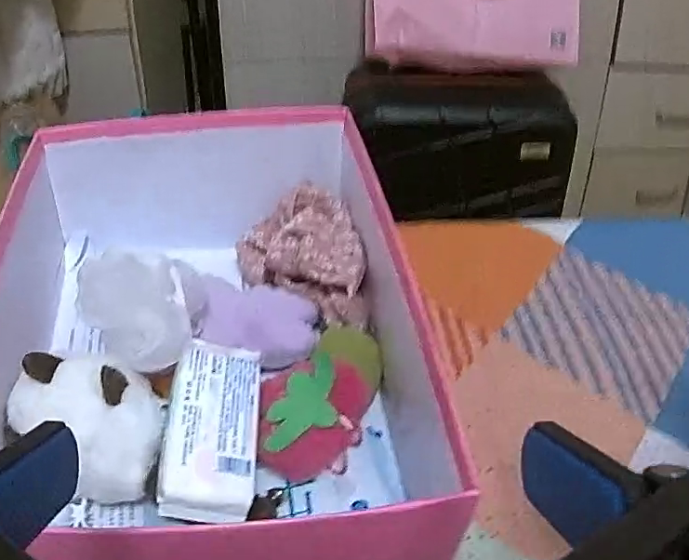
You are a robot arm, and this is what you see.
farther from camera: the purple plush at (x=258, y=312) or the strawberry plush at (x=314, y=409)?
purple plush
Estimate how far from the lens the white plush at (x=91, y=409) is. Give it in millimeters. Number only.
294
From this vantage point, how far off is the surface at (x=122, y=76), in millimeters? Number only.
1208
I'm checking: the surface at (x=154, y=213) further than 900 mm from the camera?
No
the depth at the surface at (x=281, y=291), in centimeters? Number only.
41.1
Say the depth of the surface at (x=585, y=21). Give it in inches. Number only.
42.9
